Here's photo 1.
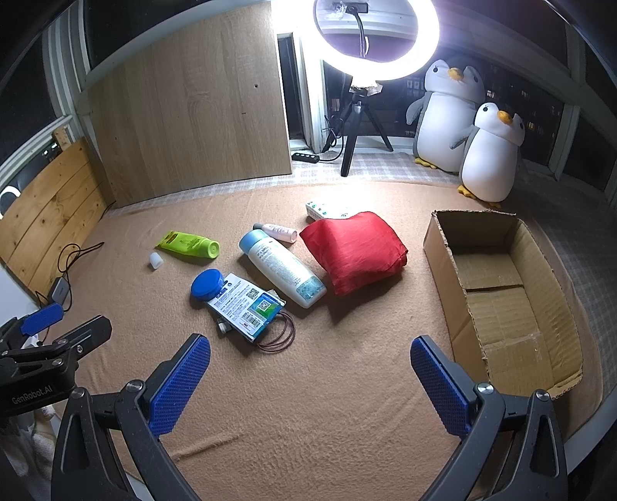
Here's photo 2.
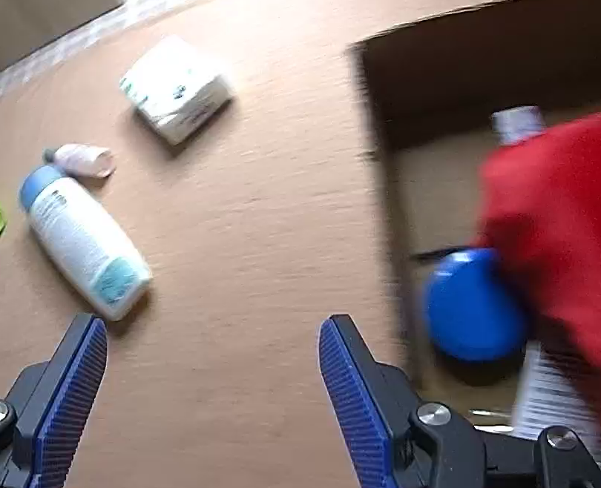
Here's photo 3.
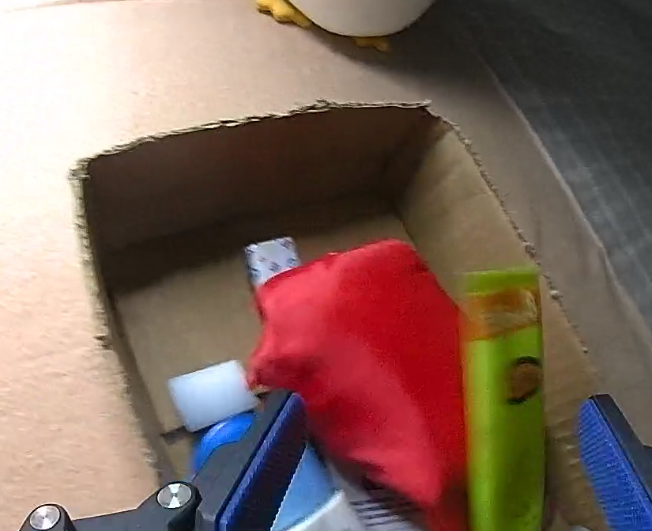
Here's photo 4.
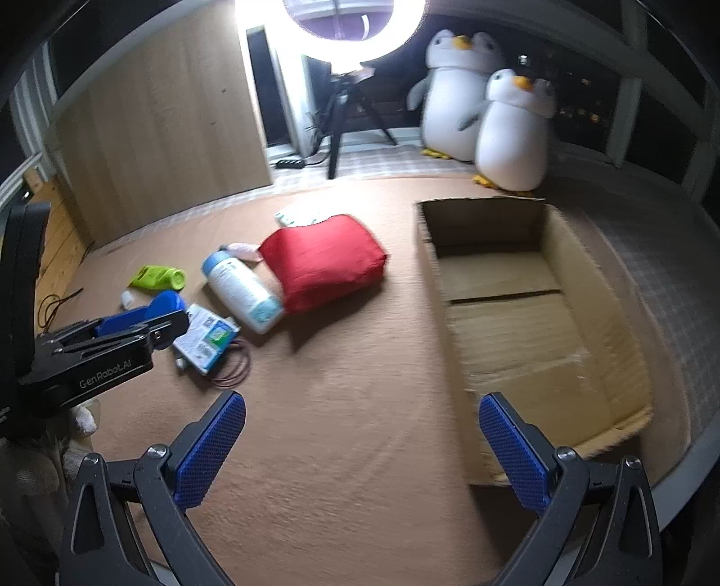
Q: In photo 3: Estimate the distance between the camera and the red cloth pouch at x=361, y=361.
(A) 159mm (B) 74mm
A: (A) 159mm
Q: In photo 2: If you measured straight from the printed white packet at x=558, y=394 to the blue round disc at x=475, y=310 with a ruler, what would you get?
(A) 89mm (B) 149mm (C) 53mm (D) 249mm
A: (C) 53mm
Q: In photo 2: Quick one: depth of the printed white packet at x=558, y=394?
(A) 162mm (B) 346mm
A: (A) 162mm
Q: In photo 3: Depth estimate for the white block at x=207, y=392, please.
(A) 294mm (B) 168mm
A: (B) 168mm
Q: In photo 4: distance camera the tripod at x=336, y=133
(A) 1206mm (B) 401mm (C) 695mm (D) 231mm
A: (B) 401mm
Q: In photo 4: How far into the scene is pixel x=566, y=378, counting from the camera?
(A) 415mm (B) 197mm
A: (B) 197mm
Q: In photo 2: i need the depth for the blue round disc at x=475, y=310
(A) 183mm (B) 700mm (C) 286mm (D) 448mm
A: (A) 183mm
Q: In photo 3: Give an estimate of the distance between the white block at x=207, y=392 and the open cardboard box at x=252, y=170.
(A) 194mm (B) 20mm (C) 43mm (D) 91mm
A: (D) 91mm
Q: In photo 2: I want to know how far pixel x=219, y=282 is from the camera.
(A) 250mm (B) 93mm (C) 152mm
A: (A) 250mm
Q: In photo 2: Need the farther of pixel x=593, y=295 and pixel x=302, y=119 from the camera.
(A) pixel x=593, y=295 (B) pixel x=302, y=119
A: (B) pixel x=302, y=119
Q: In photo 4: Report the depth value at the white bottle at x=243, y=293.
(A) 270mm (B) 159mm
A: (A) 270mm
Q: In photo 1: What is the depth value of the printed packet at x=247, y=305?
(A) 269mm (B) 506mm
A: (A) 269mm
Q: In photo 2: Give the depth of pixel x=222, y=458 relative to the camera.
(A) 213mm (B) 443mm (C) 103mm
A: (A) 213mm
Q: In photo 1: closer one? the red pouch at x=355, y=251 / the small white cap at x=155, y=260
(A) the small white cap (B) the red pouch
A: (B) the red pouch
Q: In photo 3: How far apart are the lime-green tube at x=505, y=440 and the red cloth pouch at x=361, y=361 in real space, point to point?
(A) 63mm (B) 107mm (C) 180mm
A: (A) 63mm
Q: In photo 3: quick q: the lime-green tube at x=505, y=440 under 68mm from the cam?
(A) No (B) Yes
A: (A) No
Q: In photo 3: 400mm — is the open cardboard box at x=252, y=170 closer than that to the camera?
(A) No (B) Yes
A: (B) Yes
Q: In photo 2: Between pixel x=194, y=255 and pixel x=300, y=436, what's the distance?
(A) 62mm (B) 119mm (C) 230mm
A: (B) 119mm
